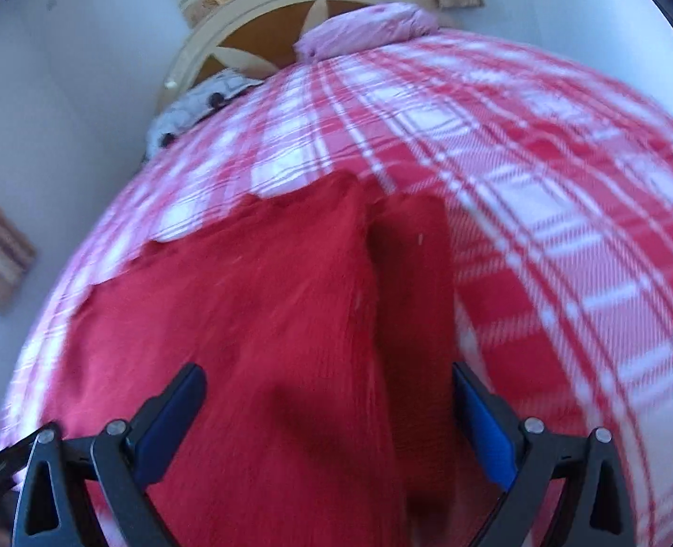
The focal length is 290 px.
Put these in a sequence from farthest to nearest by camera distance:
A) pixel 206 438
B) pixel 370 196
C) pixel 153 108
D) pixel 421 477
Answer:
pixel 153 108 → pixel 370 196 → pixel 206 438 → pixel 421 477

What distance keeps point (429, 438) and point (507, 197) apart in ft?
0.494

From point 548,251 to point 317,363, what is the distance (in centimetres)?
12.9

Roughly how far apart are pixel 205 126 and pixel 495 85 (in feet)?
2.974

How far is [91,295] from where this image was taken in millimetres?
268

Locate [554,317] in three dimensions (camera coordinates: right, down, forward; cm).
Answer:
(9.7, 1.8, 10.1)

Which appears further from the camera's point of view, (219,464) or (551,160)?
(551,160)

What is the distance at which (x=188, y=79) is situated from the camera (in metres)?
1.231

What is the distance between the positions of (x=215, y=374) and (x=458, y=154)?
22.9 cm

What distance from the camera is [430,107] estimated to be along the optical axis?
28.6 centimetres

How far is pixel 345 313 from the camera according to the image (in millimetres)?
113

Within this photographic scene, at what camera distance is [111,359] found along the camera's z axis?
17.7 centimetres

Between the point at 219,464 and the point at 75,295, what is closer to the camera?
the point at 219,464

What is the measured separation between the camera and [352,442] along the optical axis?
0.273ft

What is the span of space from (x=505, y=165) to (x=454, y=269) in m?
0.111

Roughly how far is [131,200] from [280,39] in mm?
1178

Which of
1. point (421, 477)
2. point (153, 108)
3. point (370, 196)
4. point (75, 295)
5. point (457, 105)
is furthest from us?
point (153, 108)

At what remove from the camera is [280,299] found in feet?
0.475

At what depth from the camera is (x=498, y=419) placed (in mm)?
68

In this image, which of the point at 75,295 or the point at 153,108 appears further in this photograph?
the point at 153,108

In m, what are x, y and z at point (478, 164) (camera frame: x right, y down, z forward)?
(0.108, -0.083, 0.191)

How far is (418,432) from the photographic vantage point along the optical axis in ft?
0.286

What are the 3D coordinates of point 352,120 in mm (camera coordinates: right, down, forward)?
(22, -193, 330)
